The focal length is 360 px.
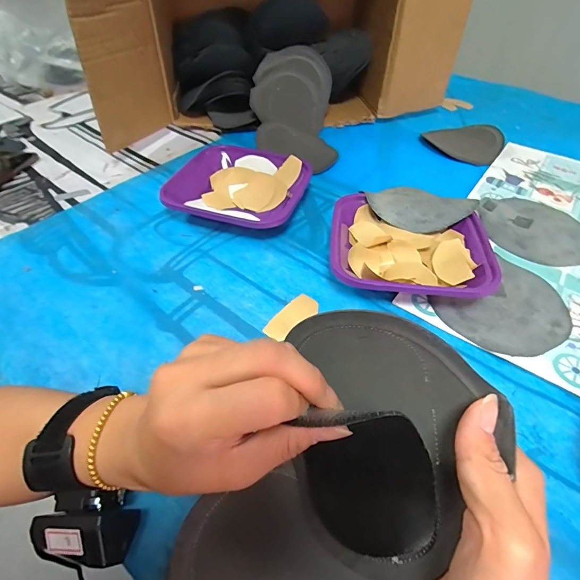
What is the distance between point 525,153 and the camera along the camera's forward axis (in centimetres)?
68.3

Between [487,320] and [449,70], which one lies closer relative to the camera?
[487,320]

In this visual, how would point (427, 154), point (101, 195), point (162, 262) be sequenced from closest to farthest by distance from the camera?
point (162, 262), point (101, 195), point (427, 154)

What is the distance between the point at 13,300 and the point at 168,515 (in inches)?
11.64

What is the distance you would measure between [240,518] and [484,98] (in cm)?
109.1

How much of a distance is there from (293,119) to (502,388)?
2.025ft

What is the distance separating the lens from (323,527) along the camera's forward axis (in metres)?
0.223

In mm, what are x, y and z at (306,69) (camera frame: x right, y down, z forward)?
(33, -443, 715)

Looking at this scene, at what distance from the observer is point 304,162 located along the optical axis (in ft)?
1.807

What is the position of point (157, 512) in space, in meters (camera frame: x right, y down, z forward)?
(-0.098, 0.165, 0.263)

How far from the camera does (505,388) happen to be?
34.1 centimetres

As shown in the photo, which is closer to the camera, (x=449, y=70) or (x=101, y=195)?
(x=101, y=195)

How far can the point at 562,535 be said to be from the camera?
0.252 metres

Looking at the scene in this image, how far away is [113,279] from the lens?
41.7 cm

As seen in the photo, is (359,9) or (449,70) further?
(359,9)

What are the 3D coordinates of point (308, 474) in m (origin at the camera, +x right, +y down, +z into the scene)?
(0.013, 0.123, 0.237)

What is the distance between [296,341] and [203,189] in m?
0.396

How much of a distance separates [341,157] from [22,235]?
510mm

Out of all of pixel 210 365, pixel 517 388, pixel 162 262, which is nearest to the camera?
pixel 210 365

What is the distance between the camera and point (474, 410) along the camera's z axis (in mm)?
165

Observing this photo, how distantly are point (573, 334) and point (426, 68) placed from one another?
24.30 inches

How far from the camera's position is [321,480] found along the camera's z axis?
22.7cm

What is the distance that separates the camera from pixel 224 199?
53.2 cm
